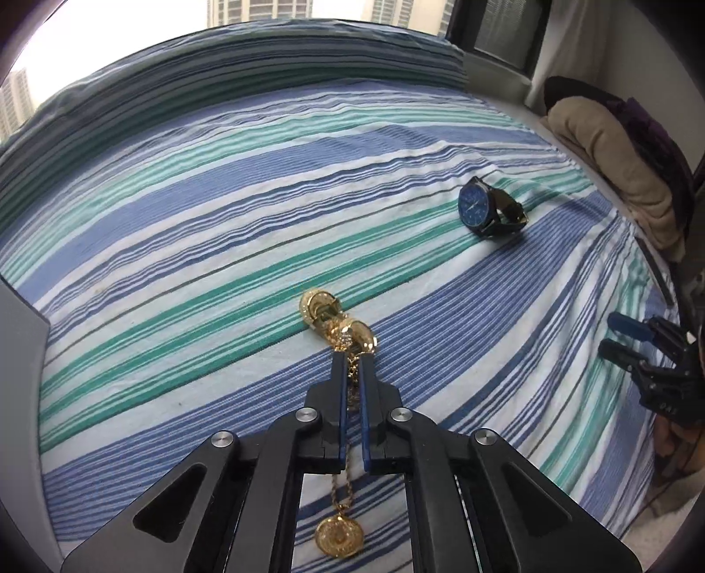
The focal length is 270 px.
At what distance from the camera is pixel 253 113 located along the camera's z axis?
11.24 inches

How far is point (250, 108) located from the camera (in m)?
0.295

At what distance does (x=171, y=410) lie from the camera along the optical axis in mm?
110

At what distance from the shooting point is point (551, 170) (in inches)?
13.08

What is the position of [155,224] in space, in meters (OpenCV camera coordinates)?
(-0.155, -0.054, 0.171)

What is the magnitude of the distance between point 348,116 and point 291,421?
0.347m

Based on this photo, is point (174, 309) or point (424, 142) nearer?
point (174, 309)

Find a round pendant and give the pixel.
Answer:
(338,537)

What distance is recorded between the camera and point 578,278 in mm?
199

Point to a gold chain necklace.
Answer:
(353, 369)

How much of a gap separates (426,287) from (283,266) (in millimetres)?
91

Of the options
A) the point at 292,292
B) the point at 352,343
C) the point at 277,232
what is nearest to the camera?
the point at 352,343

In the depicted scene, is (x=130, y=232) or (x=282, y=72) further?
(x=282, y=72)

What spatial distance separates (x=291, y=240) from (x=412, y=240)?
0.085 meters

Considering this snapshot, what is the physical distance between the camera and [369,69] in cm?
39.8

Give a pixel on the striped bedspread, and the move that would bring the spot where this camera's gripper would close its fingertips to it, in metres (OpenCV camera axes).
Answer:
(220, 247), offset (-0.087, -0.065, 0.037)

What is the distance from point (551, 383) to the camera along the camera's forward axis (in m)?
0.140

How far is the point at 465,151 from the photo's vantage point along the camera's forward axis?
275 millimetres

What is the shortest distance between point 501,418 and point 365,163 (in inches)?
9.18

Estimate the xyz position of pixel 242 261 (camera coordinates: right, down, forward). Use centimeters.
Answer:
(-6.8, -2.0, 16.3)
